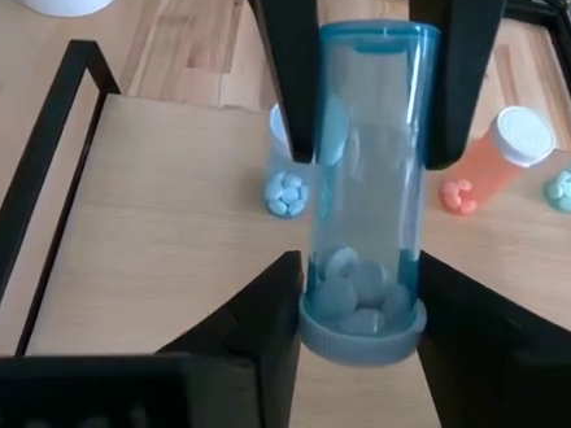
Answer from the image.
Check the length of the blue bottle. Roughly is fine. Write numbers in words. Seven centimetres.
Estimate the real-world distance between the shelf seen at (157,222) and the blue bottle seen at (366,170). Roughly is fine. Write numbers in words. Fourteen centimetres.
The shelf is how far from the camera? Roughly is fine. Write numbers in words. Nineteen centimetres.
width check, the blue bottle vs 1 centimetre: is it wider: Yes.
